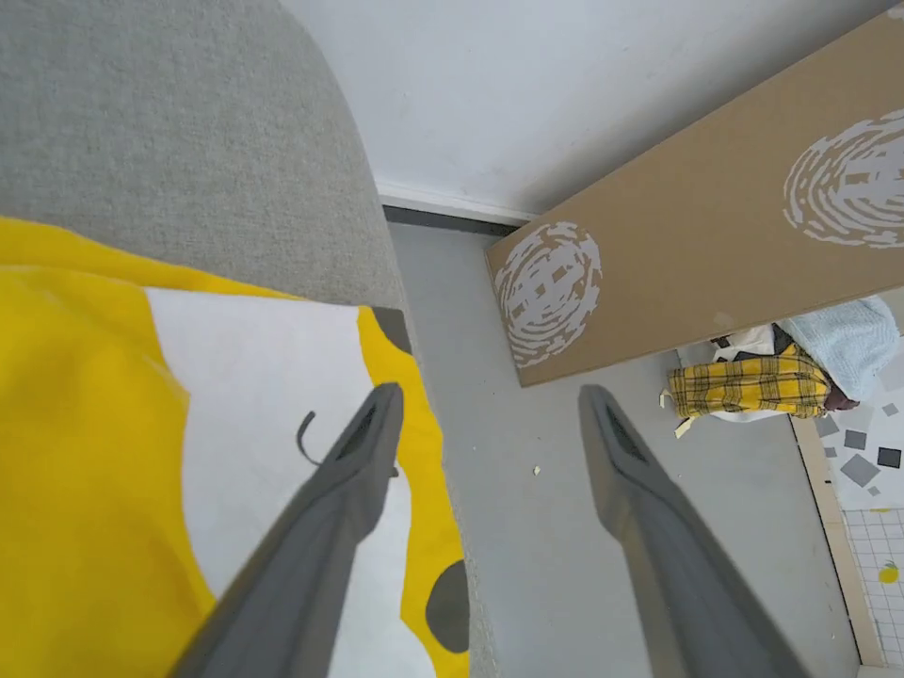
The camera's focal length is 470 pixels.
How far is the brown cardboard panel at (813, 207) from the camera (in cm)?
45.0
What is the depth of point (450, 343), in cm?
69.3
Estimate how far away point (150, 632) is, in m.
0.099
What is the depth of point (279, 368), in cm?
15.0
